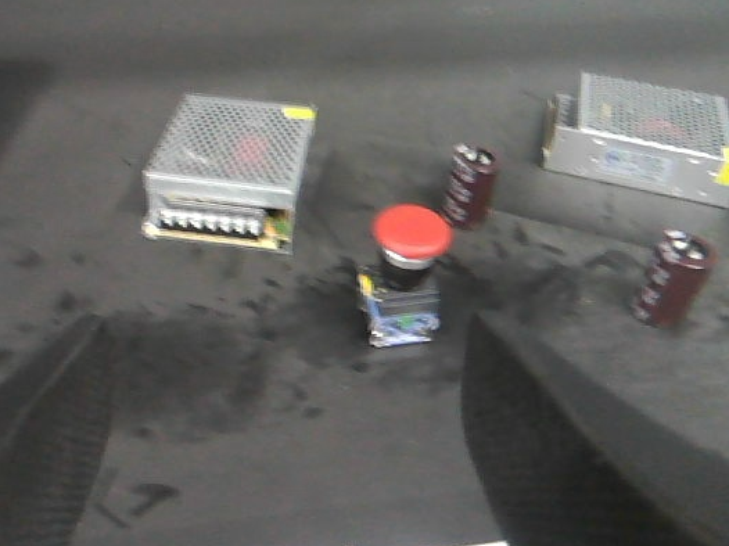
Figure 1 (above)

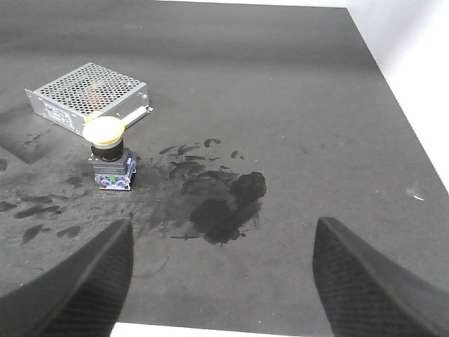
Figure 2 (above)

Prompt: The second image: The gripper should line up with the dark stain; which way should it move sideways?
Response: left

